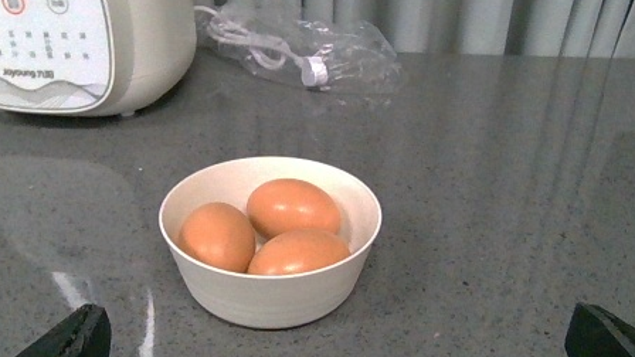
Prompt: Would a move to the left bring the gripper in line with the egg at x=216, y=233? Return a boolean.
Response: True

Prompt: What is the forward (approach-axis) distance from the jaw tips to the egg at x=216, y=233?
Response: Depth-wise, along the approach, the egg at x=216, y=233 lies in front of the fingers by 17 cm.

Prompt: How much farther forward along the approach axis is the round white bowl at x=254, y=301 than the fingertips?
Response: The approach-axis offset between the TCP and the round white bowl at x=254, y=301 is 13 cm.

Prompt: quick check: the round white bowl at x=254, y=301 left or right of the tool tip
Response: To bring the tool in line with the round white bowl at x=254, y=301, nudge it left.

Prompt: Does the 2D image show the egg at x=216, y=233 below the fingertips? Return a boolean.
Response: False.

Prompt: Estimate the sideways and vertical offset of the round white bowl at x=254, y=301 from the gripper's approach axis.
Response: To line the gripper up with the round white bowl at x=254, y=301 in its own frame, it should move 2 cm left and 11 cm down.

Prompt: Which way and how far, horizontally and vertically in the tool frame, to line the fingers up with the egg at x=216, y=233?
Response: Aligning the claw with the egg at x=216, y=233 in the end effector's frame takes 4 cm left and 9 cm down.

